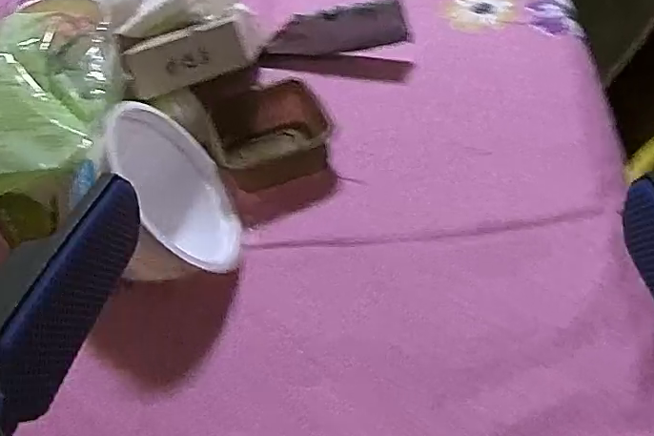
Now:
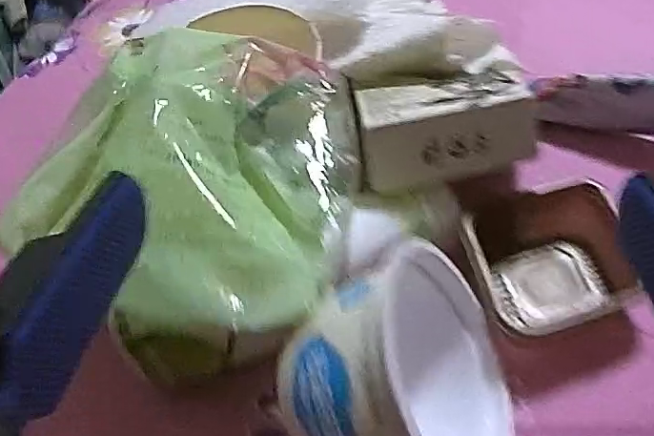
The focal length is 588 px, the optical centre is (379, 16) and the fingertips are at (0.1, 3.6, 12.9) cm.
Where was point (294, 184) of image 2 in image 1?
[85, 96]
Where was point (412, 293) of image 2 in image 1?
[153, 147]
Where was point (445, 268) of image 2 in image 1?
[171, 126]
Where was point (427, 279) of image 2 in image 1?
[161, 136]
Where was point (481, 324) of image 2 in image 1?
[215, 175]
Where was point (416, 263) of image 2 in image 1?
[141, 119]
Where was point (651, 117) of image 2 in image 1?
[355, 35]
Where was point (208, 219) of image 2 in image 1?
[28, 115]
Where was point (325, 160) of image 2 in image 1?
[99, 75]
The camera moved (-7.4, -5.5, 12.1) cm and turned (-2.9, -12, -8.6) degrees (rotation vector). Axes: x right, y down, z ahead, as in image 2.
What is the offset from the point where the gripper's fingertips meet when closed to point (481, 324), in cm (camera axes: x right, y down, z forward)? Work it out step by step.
Same point in image 1: (215, 175)
Lens distortion: too large to triangulate
Depth ≈ 17.7 cm
Right of the camera ≈ 3.5 cm
Down from the camera ≈ 10.4 cm
From the fingertips = (right, down, depth) - fingertips = (3.5, 10.4, 17.7) - (0.1, 3.6, 12.9) = (3.4, 6.8, 4.8) cm
Is that point where the fingertips would close? no
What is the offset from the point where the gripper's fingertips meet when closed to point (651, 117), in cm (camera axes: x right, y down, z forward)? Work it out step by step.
Same point in image 1: (355, 35)
Lens distortion: too large to triangulate
Depth ≈ 27.8 cm
Right of the camera ≈ 14.1 cm
Down from the camera ≈ 5.3 cm
From the fingertips = (right, down, depth) - fingertips = (14.1, 5.3, 27.8) - (0.1, 3.6, 12.9) = (14.0, 1.7, 14.9) cm
Is that point where the fingertips would close? no
